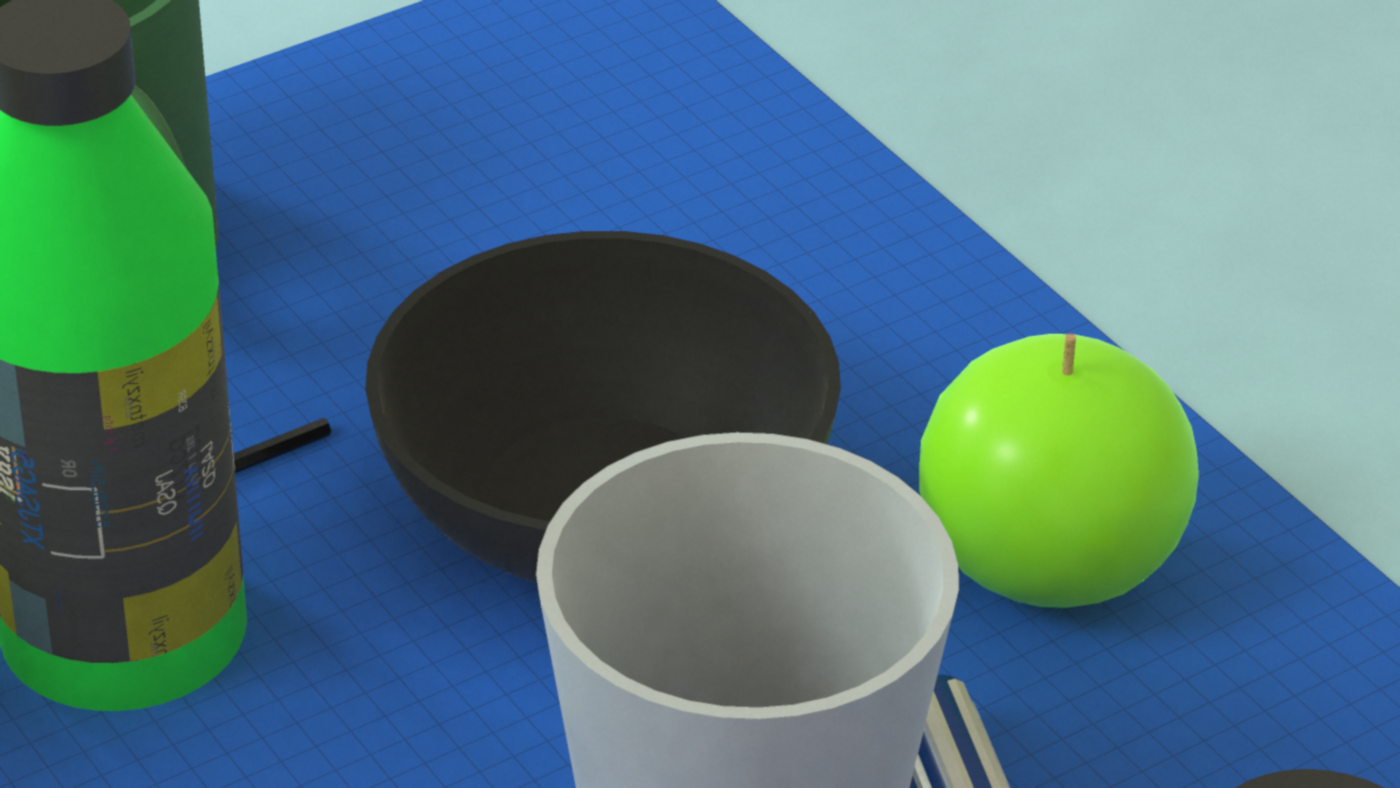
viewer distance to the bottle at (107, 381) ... 81cm
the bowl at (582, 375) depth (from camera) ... 95cm
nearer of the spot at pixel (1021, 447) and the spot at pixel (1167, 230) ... The spot at pixel (1021, 447)
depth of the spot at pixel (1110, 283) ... 100cm
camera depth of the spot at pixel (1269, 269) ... 101cm
